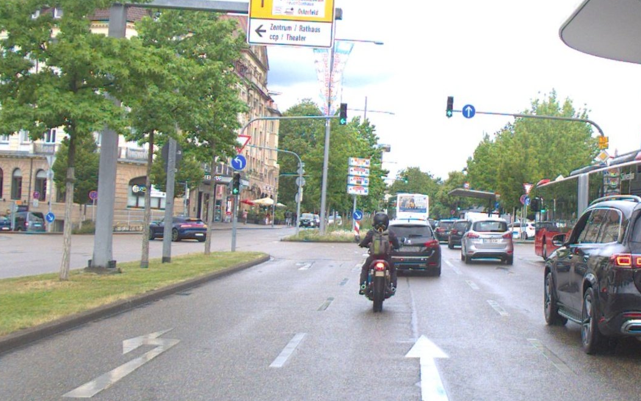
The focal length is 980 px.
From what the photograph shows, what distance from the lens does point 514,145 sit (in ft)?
235

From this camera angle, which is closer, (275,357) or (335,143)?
(275,357)

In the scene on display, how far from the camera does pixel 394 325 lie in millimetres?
14180

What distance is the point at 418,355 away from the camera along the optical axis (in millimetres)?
11152

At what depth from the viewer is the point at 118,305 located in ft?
50.8

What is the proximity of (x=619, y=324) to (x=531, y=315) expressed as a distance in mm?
5303

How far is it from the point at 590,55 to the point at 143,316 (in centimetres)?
2693

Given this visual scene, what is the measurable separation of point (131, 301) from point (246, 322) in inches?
98.4

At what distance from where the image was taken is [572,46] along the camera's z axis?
35993 mm

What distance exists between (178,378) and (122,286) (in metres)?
10.4

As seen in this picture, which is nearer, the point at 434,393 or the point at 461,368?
the point at 434,393

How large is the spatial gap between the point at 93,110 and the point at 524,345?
33.7 ft

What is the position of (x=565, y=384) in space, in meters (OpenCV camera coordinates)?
(2.35, 1.68, 9.27)

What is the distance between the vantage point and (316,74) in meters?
62.3

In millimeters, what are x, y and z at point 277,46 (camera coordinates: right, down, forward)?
(-936, -3234, 21900)

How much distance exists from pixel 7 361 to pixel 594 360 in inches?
251

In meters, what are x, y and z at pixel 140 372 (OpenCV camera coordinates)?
(-1.73, 1.59, 9.71)

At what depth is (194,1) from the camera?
82.4ft

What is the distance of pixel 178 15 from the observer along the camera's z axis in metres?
24.3

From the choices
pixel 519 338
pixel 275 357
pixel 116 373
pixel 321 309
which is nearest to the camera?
pixel 116 373

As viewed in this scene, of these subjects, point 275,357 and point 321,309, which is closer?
point 275,357

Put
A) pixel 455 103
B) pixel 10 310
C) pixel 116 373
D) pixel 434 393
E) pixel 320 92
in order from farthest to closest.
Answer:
pixel 320 92 > pixel 455 103 > pixel 10 310 > pixel 116 373 > pixel 434 393

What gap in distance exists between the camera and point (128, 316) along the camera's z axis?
1521cm
